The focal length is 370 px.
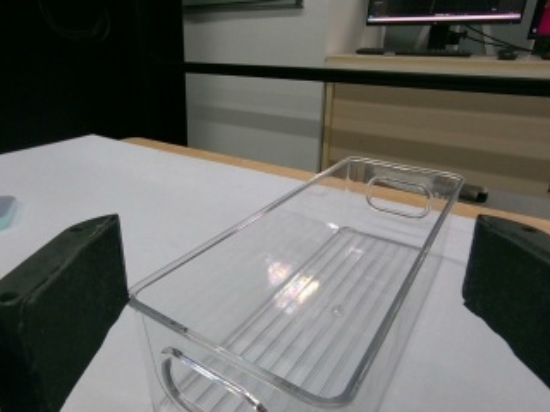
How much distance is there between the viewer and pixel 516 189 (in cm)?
128.0

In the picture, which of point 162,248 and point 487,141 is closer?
point 162,248

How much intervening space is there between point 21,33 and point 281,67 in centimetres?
87.2

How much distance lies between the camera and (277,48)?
1.496m

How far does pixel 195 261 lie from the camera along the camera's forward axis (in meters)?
0.185

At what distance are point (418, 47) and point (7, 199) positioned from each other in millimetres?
1985

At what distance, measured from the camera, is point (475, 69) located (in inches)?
48.20

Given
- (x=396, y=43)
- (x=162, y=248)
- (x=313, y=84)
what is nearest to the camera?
(x=162, y=248)

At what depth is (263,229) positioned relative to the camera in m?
0.236

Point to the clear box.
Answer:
(301,292)

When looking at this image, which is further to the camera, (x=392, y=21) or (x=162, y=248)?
(x=392, y=21)

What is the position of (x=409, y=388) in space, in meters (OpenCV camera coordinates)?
(0.071, 0.096, 0.198)

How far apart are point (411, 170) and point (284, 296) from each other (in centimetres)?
14.6

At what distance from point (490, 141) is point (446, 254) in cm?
112.6

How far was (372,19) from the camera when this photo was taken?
1.680m

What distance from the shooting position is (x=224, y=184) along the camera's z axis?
477mm

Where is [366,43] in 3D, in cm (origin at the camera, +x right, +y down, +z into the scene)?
(42.9, -76.2, 176.1)

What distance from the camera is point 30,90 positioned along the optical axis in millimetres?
1250
